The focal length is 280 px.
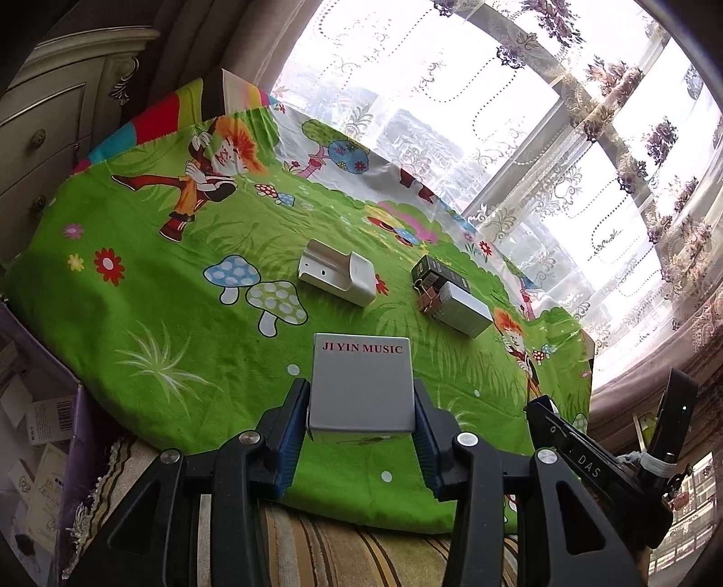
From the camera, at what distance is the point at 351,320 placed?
0.28 metres

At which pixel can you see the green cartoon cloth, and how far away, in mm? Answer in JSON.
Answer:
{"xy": [180, 324], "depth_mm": 177}

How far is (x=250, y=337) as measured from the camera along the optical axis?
0.20 m

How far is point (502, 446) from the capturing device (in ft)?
0.90

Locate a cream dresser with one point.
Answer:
(45,134)

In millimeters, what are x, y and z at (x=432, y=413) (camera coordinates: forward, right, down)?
(87, 25, 34)

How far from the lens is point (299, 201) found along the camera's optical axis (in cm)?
37.6

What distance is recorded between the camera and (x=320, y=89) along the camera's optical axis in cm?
47.9

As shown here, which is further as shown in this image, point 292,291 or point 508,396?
point 508,396

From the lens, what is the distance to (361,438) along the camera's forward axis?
9.9 centimetres

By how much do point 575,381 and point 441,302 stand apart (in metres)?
0.37

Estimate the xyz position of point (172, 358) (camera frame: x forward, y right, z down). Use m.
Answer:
(0.160, -0.127, 0.032)

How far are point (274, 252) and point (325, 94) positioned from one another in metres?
0.48

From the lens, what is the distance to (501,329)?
0.48 meters

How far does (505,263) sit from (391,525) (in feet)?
2.21

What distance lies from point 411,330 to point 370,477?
0.18 metres

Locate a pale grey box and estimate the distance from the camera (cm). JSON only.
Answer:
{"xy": [361, 383], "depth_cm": 10.0}

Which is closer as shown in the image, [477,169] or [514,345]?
[514,345]

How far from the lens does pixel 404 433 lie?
92mm

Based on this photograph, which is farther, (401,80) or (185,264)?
(401,80)
